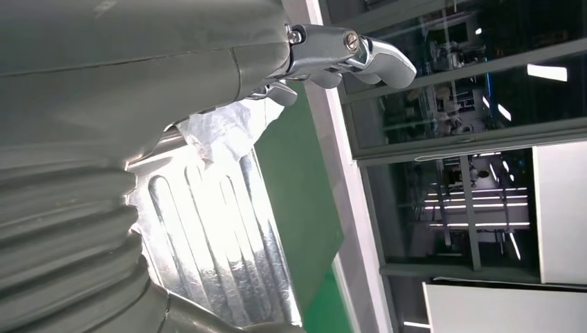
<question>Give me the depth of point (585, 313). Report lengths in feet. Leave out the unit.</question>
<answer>8.4</answer>
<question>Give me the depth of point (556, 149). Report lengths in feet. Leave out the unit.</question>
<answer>8.0</answer>
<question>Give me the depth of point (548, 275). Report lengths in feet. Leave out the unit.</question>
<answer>8.7</answer>
